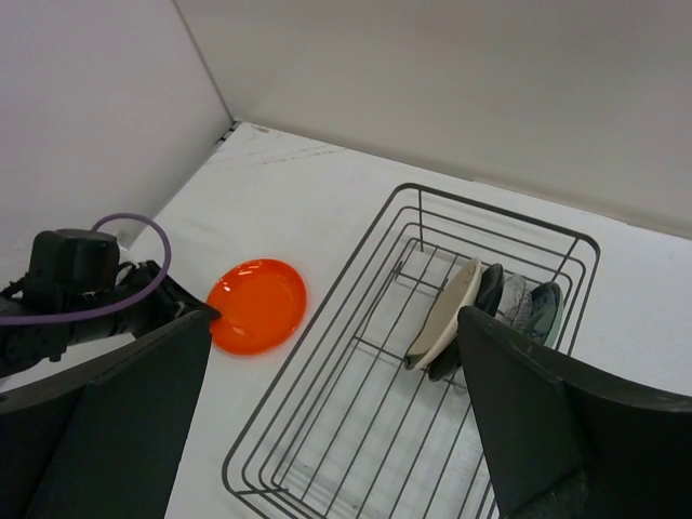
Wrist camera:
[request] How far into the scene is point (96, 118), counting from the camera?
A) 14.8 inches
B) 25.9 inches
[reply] B
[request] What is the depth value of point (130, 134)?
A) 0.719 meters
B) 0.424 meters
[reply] A
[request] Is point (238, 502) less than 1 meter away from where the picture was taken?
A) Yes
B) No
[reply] A
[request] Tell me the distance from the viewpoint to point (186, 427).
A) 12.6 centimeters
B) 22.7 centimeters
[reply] A
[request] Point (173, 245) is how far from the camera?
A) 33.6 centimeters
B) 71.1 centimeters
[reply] B
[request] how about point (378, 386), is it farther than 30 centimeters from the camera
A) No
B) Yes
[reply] B
